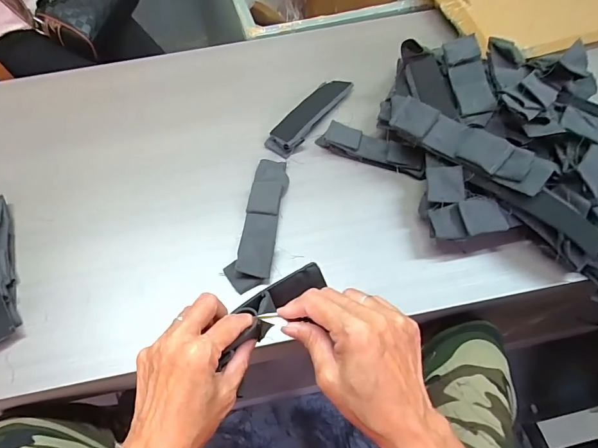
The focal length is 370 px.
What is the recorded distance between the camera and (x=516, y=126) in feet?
1.695

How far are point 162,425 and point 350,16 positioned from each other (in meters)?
0.823

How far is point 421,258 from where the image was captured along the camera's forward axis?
0.517 meters

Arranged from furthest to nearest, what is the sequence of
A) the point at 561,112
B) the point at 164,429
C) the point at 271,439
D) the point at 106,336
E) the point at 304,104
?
the point at 271,439, the point at 304,104, the point at 561,112, the point at 106,336, the point at 164,429

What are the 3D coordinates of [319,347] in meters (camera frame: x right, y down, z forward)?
(0.015, 0.094, 0.287)

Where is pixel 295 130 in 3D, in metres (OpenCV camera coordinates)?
(-0.008, -0.150, 0.602)

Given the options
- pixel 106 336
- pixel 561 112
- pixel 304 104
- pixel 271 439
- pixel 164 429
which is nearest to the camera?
pixel 164 429

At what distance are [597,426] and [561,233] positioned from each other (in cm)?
70.5

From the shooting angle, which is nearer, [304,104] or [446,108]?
[446,108]

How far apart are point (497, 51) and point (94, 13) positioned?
777 mm

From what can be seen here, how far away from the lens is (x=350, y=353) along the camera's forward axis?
25.7 cm

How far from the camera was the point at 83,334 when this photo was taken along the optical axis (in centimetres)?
44.8

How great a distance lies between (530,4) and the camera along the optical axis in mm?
762

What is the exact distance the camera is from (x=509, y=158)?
1.595ft

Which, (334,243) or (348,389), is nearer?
(348,389)

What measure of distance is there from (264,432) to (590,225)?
36.06 inches

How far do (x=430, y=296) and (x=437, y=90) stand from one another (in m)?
0.304

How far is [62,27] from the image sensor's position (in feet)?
2.468

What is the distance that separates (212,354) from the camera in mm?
265

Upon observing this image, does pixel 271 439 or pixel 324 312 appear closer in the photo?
pixel 324 312

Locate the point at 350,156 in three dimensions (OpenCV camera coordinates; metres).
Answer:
(0.078, -0.105, 0.595)

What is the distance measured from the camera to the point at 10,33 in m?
0.785

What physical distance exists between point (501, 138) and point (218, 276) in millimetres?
400
